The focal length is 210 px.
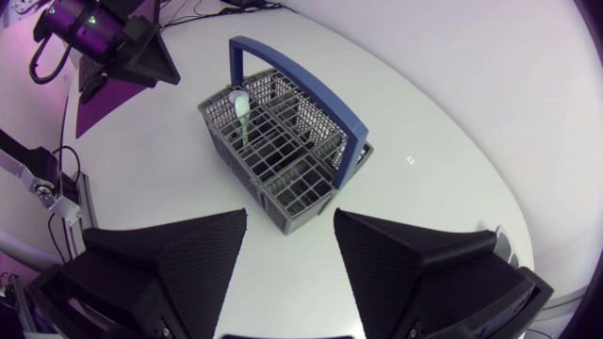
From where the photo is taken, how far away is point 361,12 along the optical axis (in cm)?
55.9

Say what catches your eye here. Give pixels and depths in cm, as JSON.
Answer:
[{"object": "basket", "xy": [282, 150], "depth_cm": 26.5}]

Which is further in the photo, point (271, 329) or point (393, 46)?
point (393, 46)

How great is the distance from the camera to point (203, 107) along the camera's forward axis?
0.293 m

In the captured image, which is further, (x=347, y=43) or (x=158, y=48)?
(x=347, y=43)

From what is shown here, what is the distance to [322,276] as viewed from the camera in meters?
0.293

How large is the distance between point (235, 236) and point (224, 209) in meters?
0.253

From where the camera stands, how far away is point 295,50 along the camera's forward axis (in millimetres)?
585

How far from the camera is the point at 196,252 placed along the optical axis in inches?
2.55

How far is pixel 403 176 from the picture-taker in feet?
1.293

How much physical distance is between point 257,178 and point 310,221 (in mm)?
145

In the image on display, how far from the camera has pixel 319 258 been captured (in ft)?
1.008

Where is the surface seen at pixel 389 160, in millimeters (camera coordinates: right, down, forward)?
(199, 4, 410)

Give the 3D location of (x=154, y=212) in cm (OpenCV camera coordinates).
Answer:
(-24.5, 9.6, 31.6)

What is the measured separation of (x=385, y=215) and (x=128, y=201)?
1.590 ft

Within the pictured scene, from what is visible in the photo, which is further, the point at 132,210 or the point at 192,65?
the point at 192,65

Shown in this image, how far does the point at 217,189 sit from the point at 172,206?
0.290ft

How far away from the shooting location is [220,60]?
0.540 meters
